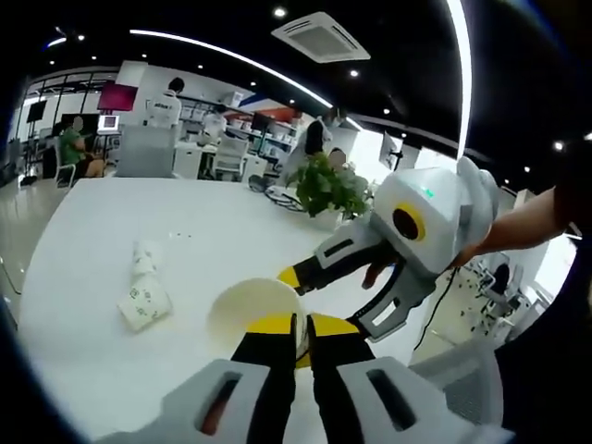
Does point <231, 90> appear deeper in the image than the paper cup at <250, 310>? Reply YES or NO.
YES

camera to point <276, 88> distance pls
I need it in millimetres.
approximately 4329 millimetres

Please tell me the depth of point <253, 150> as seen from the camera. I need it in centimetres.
approximately 383.6 centimetres

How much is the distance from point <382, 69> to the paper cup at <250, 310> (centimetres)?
approximately 386.5 centimetres

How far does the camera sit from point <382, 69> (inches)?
approximately 95.7 inches

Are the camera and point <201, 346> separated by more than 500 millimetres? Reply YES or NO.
NO

